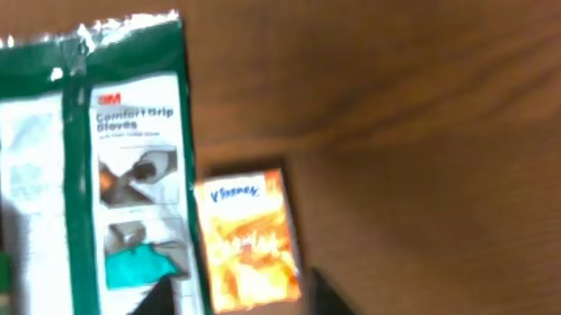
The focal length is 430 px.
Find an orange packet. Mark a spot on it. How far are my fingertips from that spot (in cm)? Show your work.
Where the fingertips would meet: at (230, 306), depth ~ 9.5 cm
Orange packet: at (243, 204), depth ~ 24.4 cm
Ahead = object depth - fingertip depth = 24.4 - 9.5 = 14.9 cm
Right of the fingertips ~ 0.7 cm
Down from the fingertips ~ -0.4 cm
Distance = sqrt(ahead**2 + right**2 + down**2) = sqrt(14.9**2 + 0.7**2 + (-0.4)**2) = 14.9 cm
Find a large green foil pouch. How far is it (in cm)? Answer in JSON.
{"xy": [88, 88], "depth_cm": 29.0}
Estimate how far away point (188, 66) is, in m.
0.297
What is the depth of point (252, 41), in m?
0.296
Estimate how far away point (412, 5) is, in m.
0.290
